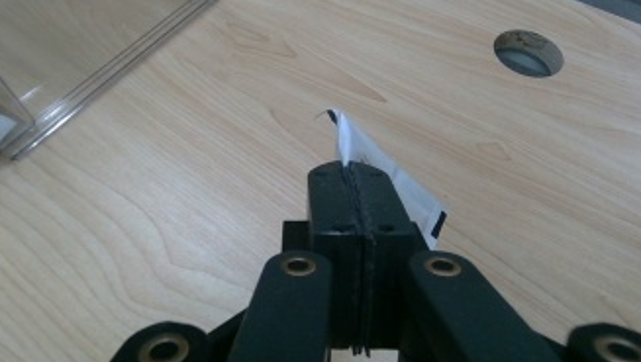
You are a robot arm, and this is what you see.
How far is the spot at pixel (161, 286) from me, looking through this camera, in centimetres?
20.9 cm
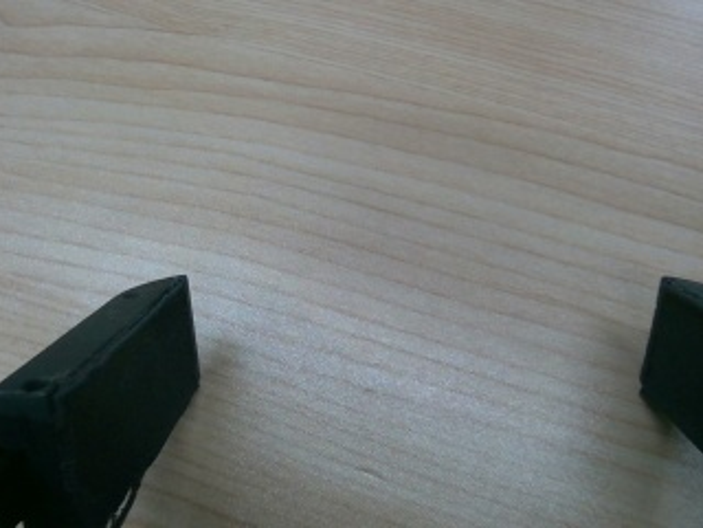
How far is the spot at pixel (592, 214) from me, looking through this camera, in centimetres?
11.3 cm
